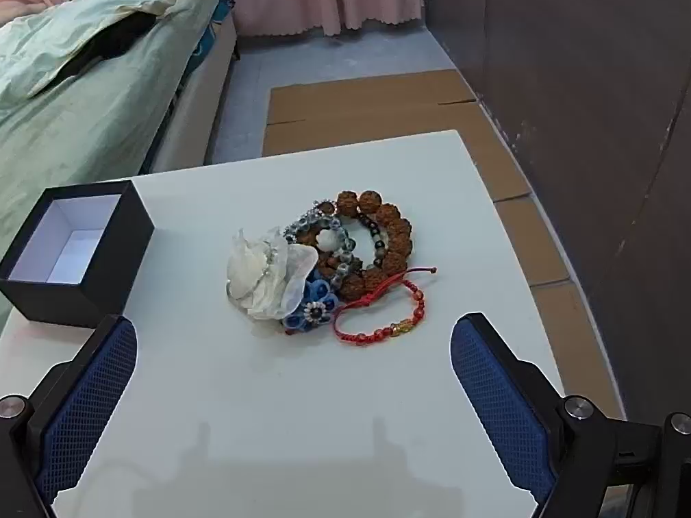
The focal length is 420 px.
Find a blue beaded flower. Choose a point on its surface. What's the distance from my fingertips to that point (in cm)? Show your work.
Where the fingertips would meet: at (294, 320), depth ≈ 12.9 cm
Blue beaded flower: at (317, 308), depth ≈ 26.2 cm
Forward = object depth − fingertip depth = 26.2 − 12.9 = 13.3 cm
Right of the fingertips ≈ 1.5 cm
Down from the fingertips ≈ 3.0 cm
Straight-line distance = √(forward² + right² + down²) = √(13.3² + 1.5² + 3.0²) = 13.7 cm
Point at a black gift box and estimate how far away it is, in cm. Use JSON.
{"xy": [70, 265], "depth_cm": 35.3}
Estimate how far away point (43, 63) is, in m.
0.713
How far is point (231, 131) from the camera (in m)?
1.289
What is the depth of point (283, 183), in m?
0.388
